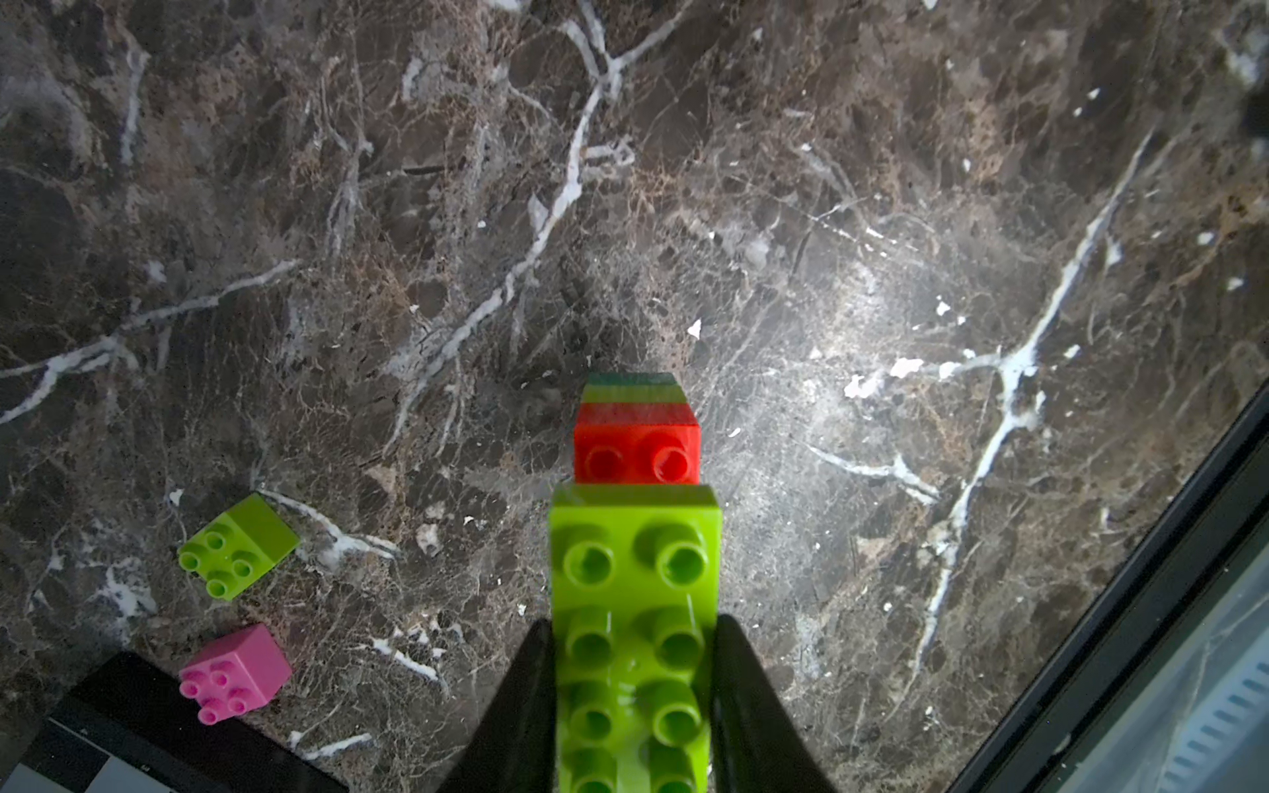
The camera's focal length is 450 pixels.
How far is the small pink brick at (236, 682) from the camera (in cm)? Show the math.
Actual span ≈ 3.7 cm
Opposite edges: (214, 641), (251, 710)
Span in the image = sqrt((251 - 214)^2 + (710 - 641)^2) = 78 px
Depth = focal length * actual span / span in the image = 450 * 3.7 / 78 = 21.3 cm
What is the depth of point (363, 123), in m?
0.182
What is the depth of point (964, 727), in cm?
25.5
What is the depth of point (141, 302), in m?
0.196
